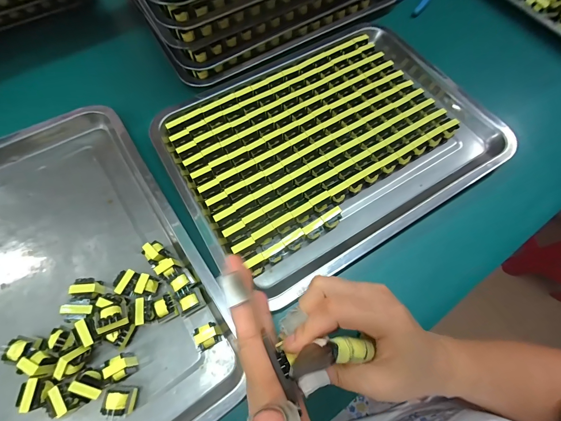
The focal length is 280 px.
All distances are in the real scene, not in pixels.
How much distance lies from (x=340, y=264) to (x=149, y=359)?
206 millimetres

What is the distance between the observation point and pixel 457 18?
54.4 centimetres

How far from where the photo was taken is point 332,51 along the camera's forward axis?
1.322 feet

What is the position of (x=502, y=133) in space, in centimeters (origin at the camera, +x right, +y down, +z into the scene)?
(27.6, -9.5, 34.3)

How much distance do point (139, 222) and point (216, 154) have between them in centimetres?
11.9

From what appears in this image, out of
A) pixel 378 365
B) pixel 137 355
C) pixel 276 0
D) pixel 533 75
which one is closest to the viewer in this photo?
pixel 378 365

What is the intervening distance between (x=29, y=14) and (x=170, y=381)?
600 millimetres

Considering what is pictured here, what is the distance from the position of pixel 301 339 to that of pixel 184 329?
0.497 ft

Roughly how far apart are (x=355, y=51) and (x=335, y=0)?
0.311 feet

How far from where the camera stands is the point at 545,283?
3.474ft

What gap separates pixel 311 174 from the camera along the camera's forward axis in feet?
1.052

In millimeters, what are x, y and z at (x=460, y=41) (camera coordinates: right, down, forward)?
(364, -340, 556)

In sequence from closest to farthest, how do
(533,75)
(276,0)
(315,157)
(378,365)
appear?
(378,365), (315,157), (276,0), (533,75)

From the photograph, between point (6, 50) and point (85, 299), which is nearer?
point (85, 299)

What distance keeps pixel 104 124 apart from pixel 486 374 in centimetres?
49.5

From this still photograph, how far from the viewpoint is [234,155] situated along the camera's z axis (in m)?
0.327

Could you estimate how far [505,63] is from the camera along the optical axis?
1.609 feet

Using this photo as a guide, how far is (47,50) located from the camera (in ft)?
1.599

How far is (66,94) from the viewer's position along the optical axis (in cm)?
52.3

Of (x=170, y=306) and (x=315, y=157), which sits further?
(x=315, y=157)

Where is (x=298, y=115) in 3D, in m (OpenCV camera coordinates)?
(0.024, -0.123, 0.357)

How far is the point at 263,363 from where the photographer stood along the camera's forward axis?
16.3 cm

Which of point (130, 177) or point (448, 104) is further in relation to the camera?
point (448, 104)
